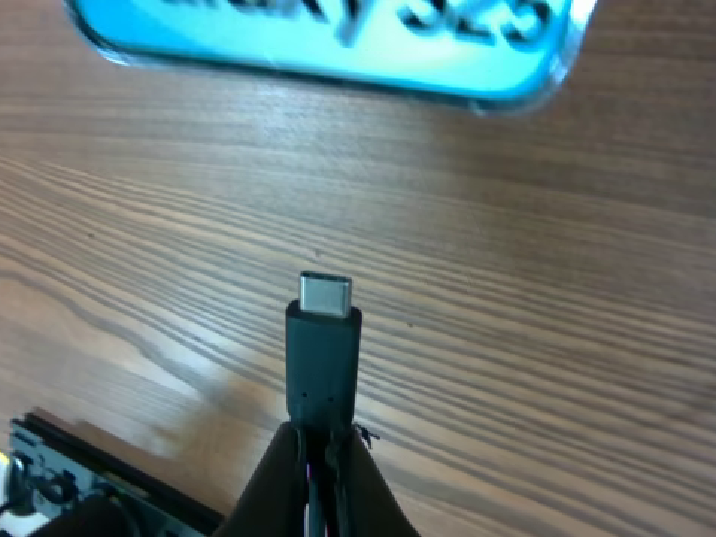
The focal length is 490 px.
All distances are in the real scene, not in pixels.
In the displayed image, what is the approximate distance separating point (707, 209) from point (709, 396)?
86mm

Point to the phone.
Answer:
(324, 30)

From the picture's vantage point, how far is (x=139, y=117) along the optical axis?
0.334 metres

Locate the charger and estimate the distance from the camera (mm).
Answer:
[324, 336], 83 mm

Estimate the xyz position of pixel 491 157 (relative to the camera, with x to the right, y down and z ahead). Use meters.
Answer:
(0.068, -0.057, 0.256)

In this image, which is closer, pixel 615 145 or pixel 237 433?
pixel 615 145

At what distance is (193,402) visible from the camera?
0.351 m

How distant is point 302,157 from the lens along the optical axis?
0.962 feet

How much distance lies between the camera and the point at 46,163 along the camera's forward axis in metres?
0.376

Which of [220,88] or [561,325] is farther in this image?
[220,88]

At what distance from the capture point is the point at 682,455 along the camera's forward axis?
24.3 centimetres

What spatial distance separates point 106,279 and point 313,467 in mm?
339

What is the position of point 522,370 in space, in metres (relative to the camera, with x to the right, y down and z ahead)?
(0.087, 0.054, 0.264)

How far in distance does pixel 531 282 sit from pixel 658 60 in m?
0.114

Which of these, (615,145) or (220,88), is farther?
(220,88)

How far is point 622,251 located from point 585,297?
28mm

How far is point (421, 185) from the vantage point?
270 millimetres

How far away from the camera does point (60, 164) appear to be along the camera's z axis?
37.0 centimetres

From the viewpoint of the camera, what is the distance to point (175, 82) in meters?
0.320
